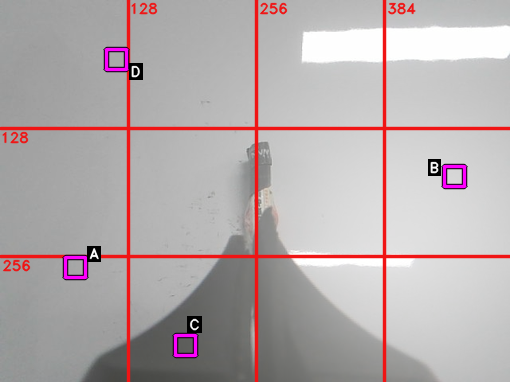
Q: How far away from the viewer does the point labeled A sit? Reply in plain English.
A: The depth is 338 mm.
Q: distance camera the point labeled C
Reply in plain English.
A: Looks like 64 mm.
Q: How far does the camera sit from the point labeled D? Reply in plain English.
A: Close to 388 mm.
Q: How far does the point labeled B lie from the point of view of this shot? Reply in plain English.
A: I'd say 357 mm.
